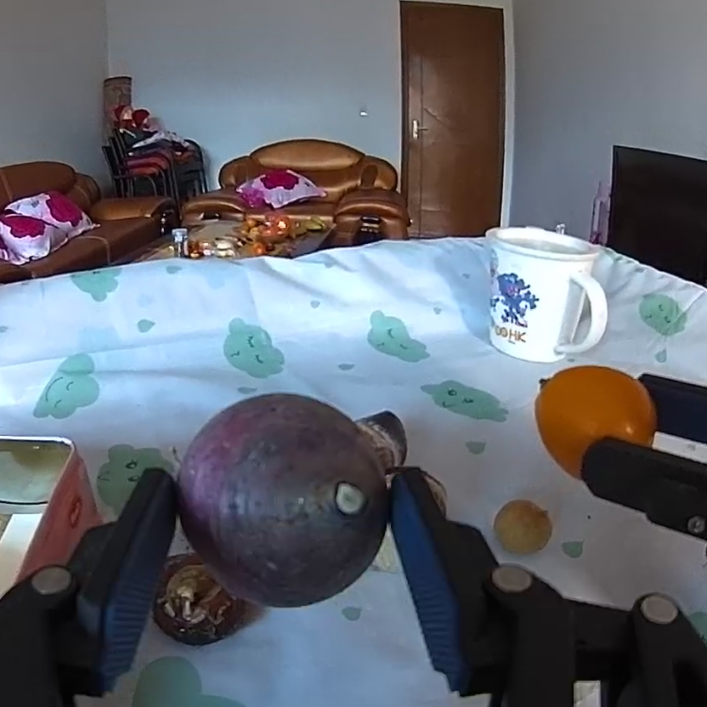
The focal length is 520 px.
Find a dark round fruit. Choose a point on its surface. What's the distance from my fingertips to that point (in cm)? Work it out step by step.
Where the fingertips would meet: pixel (281, 483), depth ≈ 13.1 cm
Dark round fruit: pixel (285, 504), depth ≈ 9.9 cm
Forward = object depth - fingertip depth = 9.9 - 13.1 = -3.2 cm
Right of the fingertips ≈ 0.1 cm
Down from the fingertips ≈ -0.4 cm
Total distance = √(forward² + right² + down²) = √((-3.2)² + 0.1² + (-0.4)²) = 3.2 cm
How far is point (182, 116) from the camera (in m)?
4.15
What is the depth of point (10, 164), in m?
3.06
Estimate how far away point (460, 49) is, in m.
3.60
